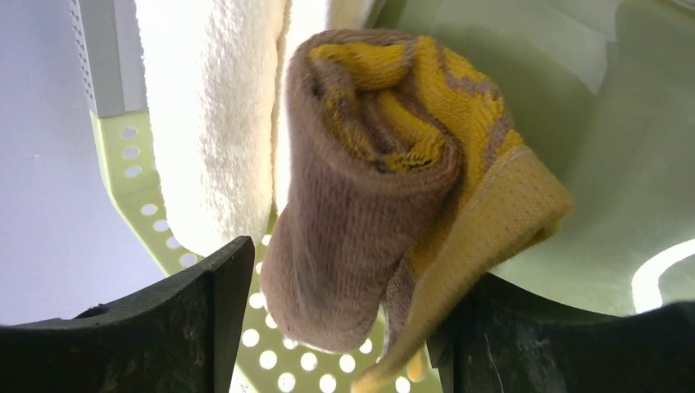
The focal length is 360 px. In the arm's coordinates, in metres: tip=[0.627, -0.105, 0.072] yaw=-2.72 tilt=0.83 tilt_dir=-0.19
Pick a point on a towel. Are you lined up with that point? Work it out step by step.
Towel: pixel (425, 196)
Where the gripper would land if lowered straight down: (333, 242)
Gap right in the image: about 0.048 m
Gap up in the image: about 0.042 m
Image right, in the arm's axes = (cos(yaw), sin(yaw)) = (cos(-2.72), sin(-2.72)) = (-0.912, -0.409)
Image up, in the arm's axes = (-sin(yaw), cos(yaw)) = (0.409, -0.912)
Move = gap right * image right + gap up * image up = 0.048 * (-0.912, -0.409) + 0.042 * (0.409, -0.912) = (-0.027, -0.058) m
Goal = tip + move = (0.627, -0.105) + (-0.027, -0.058) = (0.600, -0.163) m
Distance to move = sqrt((-0.027)^2 + (-0.058)^2) = 0.064 m
Lined up (within 0.02 m)? 0.064 >= 0.02, so no
